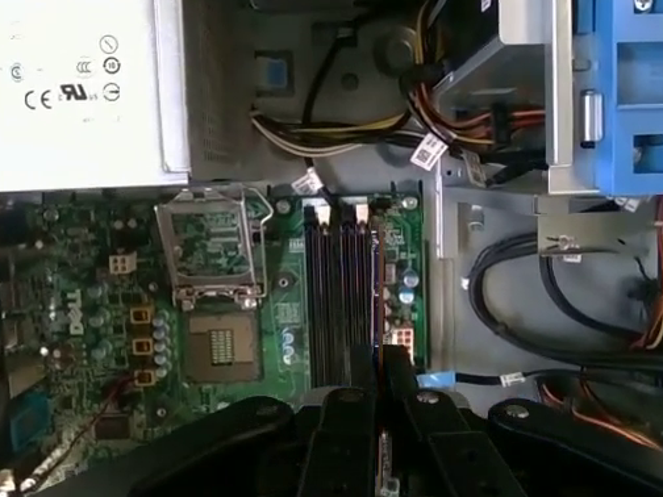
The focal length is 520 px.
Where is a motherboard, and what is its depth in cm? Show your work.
Pixel: (166, 310)
Opposite edges: (18, 344), (426, 312)
Size in pixels = sqrt((426 - 18)^2 + (344 - 312)^2) = 409 px
Physical size ≈ 23.6 cm
Depth = focal length * physical size / size in pixels = 520 * 23.6 / 409 = 30.0 cm
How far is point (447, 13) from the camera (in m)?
0.21
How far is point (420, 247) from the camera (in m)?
0.30
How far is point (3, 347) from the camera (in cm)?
24.9
